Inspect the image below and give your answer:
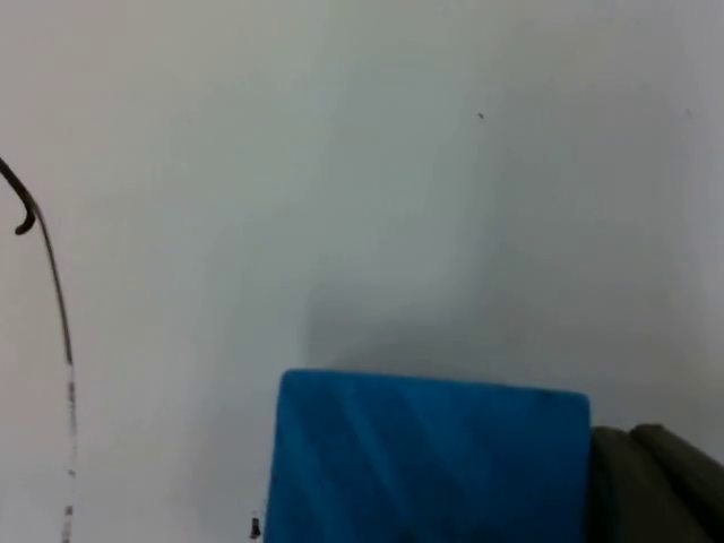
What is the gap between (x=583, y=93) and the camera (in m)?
0.16

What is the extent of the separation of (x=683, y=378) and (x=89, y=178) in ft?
0.47

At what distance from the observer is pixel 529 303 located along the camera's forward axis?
6.12 inches

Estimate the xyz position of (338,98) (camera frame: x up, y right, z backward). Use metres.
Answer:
(0.046, -0.005, -0.165)

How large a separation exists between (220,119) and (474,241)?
6.7cm

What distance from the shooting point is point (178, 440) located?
6.10 inches

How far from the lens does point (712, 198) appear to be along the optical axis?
15.7 centimetres

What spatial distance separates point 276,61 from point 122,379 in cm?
8.3

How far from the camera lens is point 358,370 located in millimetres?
156

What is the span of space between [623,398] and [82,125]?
0.14 m

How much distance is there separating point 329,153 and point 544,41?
57 mm

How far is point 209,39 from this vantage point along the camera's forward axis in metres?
0.17

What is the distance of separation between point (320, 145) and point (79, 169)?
0.190 ft

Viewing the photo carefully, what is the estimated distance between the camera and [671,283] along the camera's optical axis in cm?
15.5

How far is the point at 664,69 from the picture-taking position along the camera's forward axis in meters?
0.16

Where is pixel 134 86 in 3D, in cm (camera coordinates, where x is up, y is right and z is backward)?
(5.0, -5.5, -16.8)

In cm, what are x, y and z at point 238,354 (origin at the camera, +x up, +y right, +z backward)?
(-1.4, -2.8, -15.7)

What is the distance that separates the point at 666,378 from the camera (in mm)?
152
